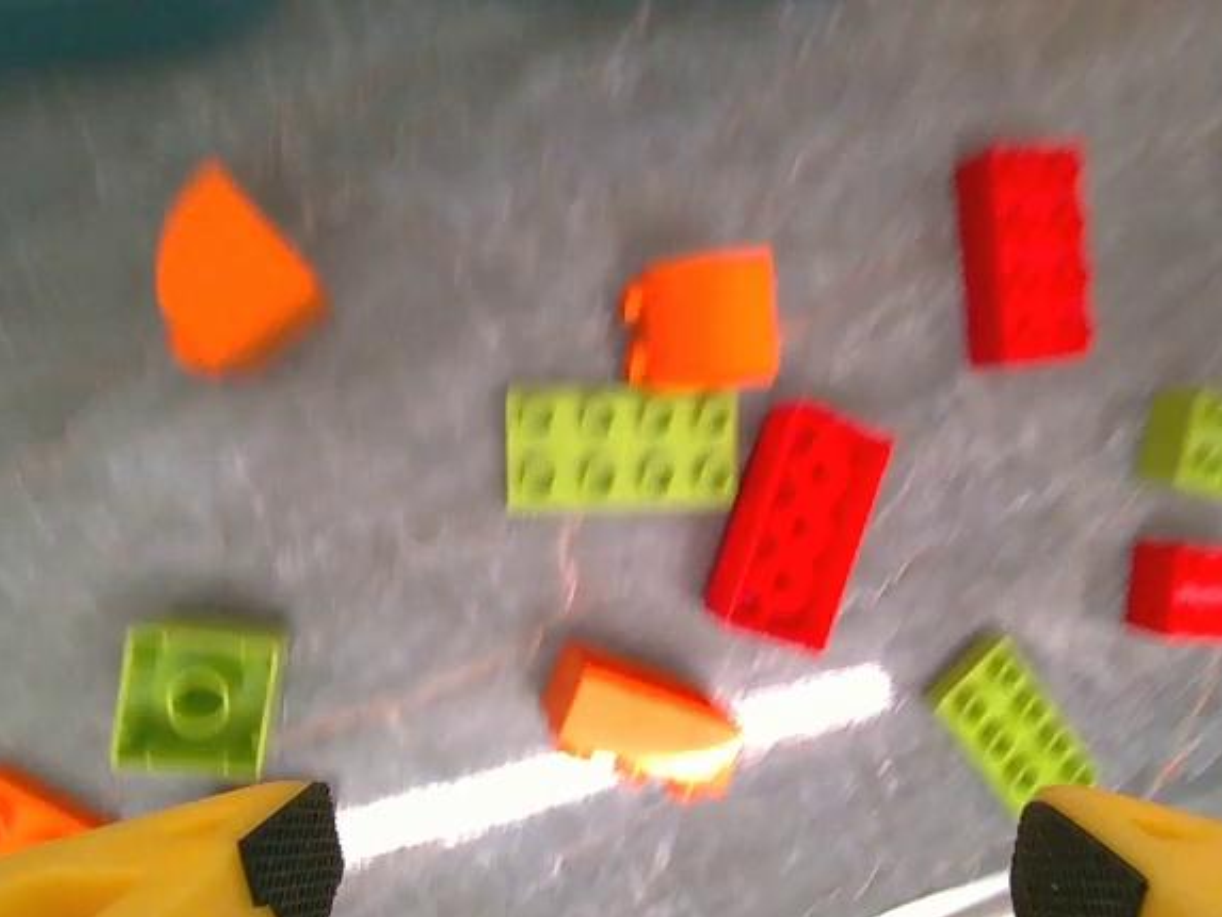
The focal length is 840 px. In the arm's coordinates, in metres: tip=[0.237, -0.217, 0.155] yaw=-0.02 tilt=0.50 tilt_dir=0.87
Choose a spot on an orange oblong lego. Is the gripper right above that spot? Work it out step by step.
Orange oblong lego: at (702, 318)
Spot straight below the gripper: (512, 609)
Error right in the image ≈ 0.046 m
Error up in the image ≈ 0.076 m
Image right, in the arm's axes = (cos(yaw), sin(yaw)) = (cos(-0.02), sin(-0.02)) = (1.000, -0.020)
Image up, in the arm's axes = (-sin(yaw), cos(yaw)) = (0.020, 1.000)
Move = error right × image right + error up × image up = 0.046 × (1.000, -0.020) + 0.076 × (0.020, 1.000) = (0.048, 0.075) m
Target = tip + move = (0.237, -0.217) + (0.048, 0.075) = (0.285, -0.142) m
Distance to move = √(0.048² + 0.075²) = 0.089 m
Lined up (within 0.02 m)? 0.089 ≥ 0.02, so no
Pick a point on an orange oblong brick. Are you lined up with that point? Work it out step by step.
Orange oblong brick: at (237, 288)
Spot straight below the gripper: (512, 609)
Error right in the image ≈ -0.060 m
Error up in the image ≈ 0.079 m
Image right, in the arm's axes = (cos(yaw), sin(yaw)) = (cos(-0.02), sin(-0.02)) = (1.000, -0.020)
Image up, in the arm's axes = (-sin(yaw), cos(yaw)) = (0.020, 1.000)
Move = error right × image right + error up × image up = -0.060 × (1.000, -0.020) + 0.079 × (0.020, 1.000) = (-0.058, 0.080) m
Target = tip + move = (0.237, -0.217) + (-0.058, 0.080) = (0.179, -0.137) m
Distance to move = √((-0.058)² + 0.080²) = 0.099 m
Lined up (within 0.02 m)? 0.099 ≥ 0.02, so no
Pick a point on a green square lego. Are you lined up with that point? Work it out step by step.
Green square lego: at (199, 683)
Spot straight below the gripper: (512, 609)
Error right in the image ≈ -0.075 m
Error up in the image ≈ -0.009 m
Image right, in the arm's axes = (cos(yaw), sin(yaw)) = (cos(-0.02), sin(-0.02)) = (1.000, -0.020)
Image up, in the arm's axes = (-sin(yaw), cos(yaw)) = (0.020, 1.000)
Move = error right × image right + error up × image up = -0.075 × (1.000, -0.020) + (-0.009) × (0.020, 1.000) = (-0.075, -0.007) m
Target = tip + move = (0.237, -0.217) + (-0.075, -0.007) = (0.162, -0.224) m
Distance to move = √((-0.075)² + (-0.007)²) = 0.075 m
Lined up (within 0.02 m)? 0.075 ≥ 0.02, so no
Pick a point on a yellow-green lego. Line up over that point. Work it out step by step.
Yellow-green lego: at (990, 702)
Spot straight below the gripper: (512, 609)
Error right in the image ≈ 0.148 m
Error up in the image ≈ -0.039 m
Image right, in the arm's axes = (cos(yaw), sin(yaw)) = (cos(-0.02), sin(-0.02)) = (1.000, -0.020)
Image up, in the arm's axes = (-sin(yaw), cos(yaw)) = (0.020, 1.000)
Move = error right × image right + error up × image up = 0.148 × (1.000, -0.020) + (-0.039) × (0.020, 1.000) = (0.147, -0.042) m
Target = tip + move = (0.237, -0.217) + (0.147, -0.042) = (0.384, -0.259) m
Distance to move = √(0.147² + (-0.042)²) = 0.153 m
Lined up already (within 0.02 m)? 0.153 ≥ 0.02, so no
